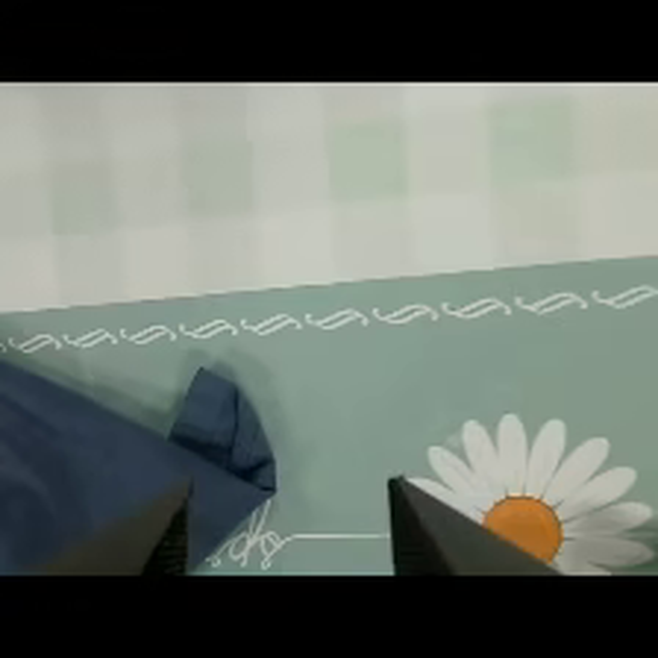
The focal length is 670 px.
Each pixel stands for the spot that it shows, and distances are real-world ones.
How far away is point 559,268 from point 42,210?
27.9cm

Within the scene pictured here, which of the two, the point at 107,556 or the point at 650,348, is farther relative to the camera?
the point at 650,348

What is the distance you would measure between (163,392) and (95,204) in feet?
0.365

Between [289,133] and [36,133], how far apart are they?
0.145 m

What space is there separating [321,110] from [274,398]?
15.2 cm

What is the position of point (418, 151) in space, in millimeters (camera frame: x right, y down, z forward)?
(67, -108, 339)

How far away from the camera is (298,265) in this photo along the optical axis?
35.5 cm

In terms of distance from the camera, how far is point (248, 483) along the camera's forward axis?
1.185 feet

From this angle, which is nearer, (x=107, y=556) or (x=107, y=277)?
(x=107, y=556)

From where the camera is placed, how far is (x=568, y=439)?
0.333 m

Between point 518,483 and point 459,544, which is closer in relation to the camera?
point 459,544

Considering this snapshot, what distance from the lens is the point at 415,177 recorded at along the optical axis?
13.37 inches

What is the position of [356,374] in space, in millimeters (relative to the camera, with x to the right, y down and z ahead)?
(37, 4, 352)

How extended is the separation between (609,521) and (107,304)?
28.6cm

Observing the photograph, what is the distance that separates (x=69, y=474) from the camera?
0.384 m

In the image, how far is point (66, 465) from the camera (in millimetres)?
384

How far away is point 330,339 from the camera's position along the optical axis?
35.4 centimetres

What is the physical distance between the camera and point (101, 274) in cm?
37.8

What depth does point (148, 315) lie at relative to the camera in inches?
14.73

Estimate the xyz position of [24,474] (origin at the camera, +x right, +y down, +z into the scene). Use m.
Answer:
(-0.151, 0.063, 0.391)

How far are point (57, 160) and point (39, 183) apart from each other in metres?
0.017
